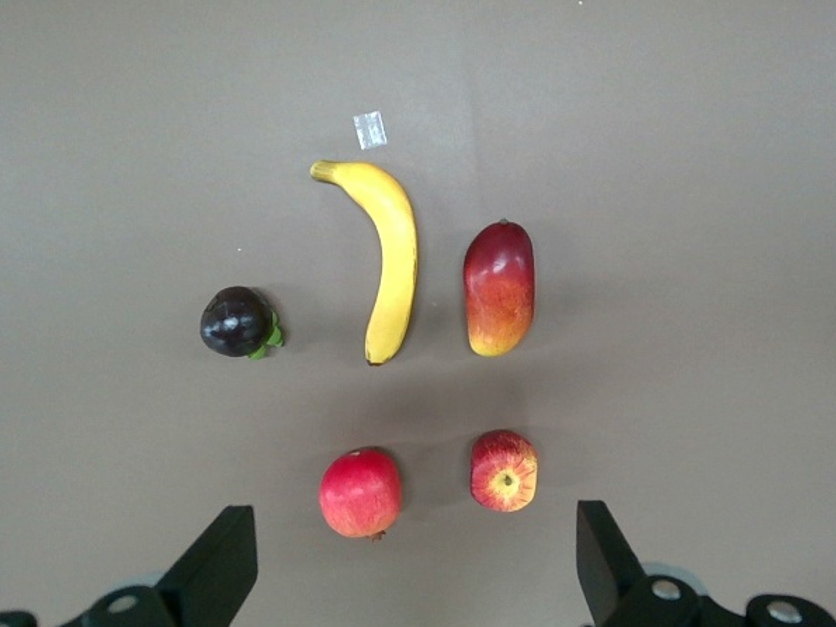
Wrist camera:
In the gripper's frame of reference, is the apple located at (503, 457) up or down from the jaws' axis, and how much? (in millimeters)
Down: 100 mm.
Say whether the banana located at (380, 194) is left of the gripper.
Yes.
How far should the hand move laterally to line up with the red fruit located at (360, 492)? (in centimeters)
Left: 7.4 cm.
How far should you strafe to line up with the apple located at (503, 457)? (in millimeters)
Right: 55 mm.
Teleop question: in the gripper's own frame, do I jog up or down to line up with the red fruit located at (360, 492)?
Down.
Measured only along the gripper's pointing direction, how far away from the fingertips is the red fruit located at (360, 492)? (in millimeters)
312 mm.
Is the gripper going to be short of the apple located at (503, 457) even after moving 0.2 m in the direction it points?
Yes.
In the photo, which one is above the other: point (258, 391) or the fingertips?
Point (258, 391).
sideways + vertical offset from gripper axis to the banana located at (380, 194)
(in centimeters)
Left: 5.4 cm, then up: 13.4 cm.
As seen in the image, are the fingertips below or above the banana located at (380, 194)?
Below.
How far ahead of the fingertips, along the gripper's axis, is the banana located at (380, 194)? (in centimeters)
31.6 cm.
